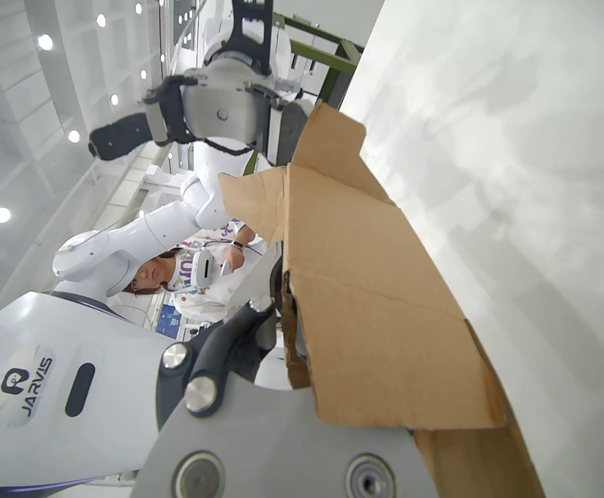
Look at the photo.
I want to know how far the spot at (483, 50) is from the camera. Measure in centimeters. 19.2
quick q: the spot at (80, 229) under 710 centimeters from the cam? Yes
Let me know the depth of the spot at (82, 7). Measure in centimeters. 314.4
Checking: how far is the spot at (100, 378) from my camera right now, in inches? 12.0
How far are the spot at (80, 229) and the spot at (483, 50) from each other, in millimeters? 5827
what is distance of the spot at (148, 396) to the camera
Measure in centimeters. 33.8
